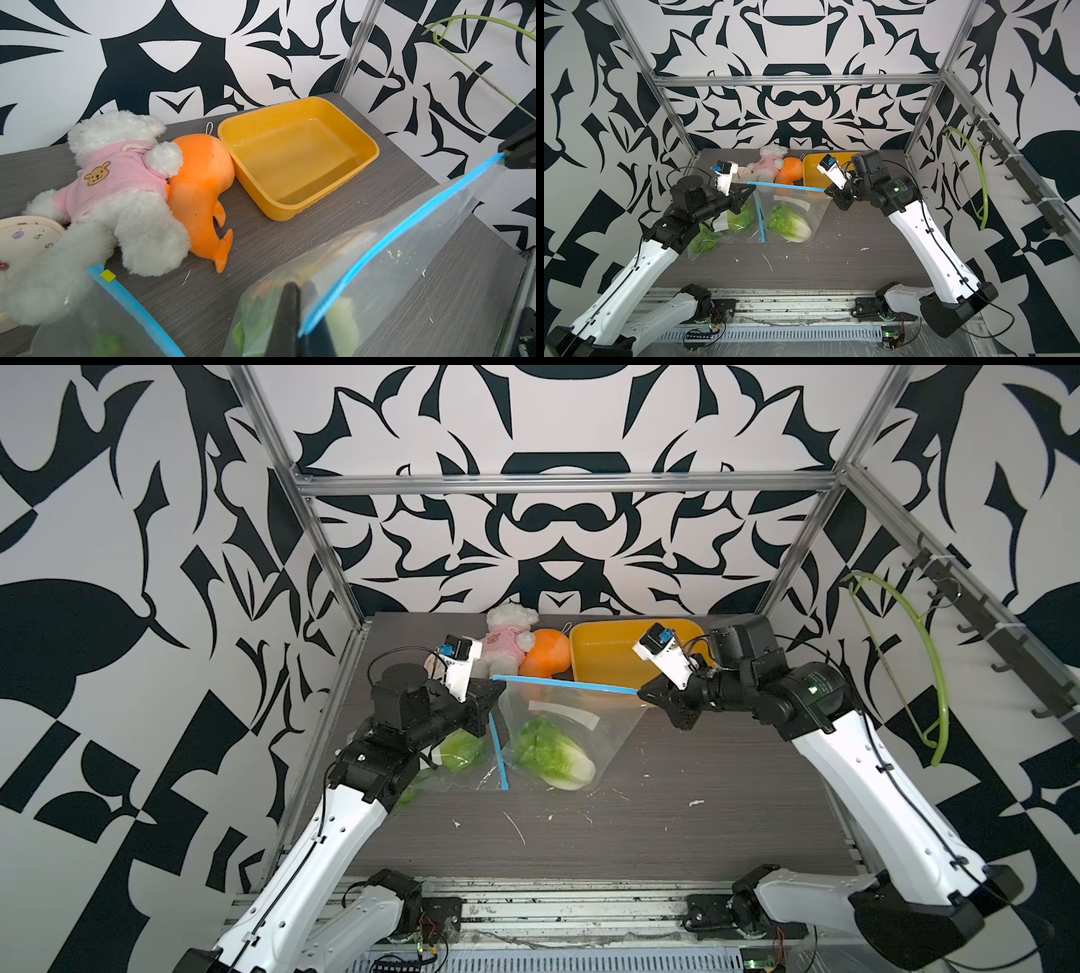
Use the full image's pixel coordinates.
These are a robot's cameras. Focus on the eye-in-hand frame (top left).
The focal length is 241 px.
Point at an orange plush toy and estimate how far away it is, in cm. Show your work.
Position in the image: (200, 184)
Edge pixels: (198, 256), (202, 133)
Span in the image = sqrt((202 - 198)**2 + (256 - 133)**2) = 123 px
Physical span ~ 18.8 cm
Distance = focal length * physical span / span in the image = 241 * 18.8 / 123 = 36.8 cm
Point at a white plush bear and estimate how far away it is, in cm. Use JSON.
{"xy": [118, 193], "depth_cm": 31.8}
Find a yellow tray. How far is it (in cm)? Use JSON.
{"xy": [294, 155], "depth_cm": 59.5}
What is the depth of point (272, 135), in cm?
62.2
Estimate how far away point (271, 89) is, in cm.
71.0
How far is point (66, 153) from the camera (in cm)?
43.6
